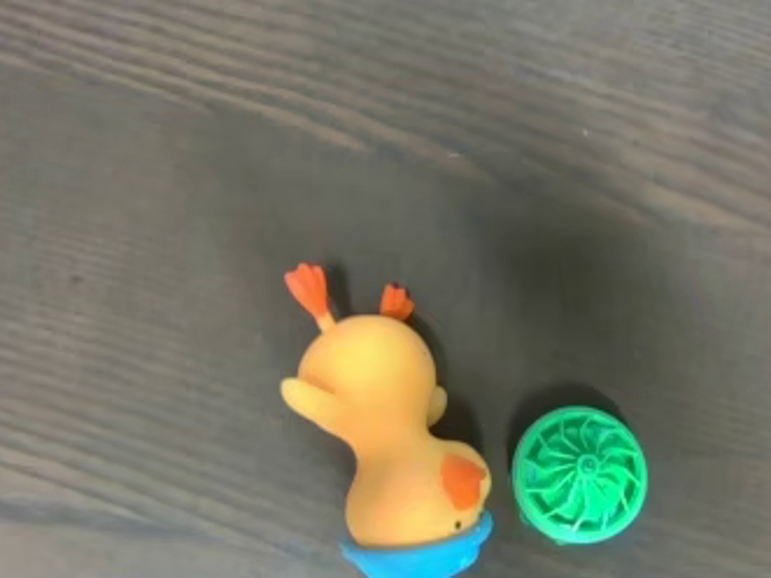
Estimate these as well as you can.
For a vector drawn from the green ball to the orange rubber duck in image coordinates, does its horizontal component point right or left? left
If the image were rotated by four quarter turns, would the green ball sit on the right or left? right
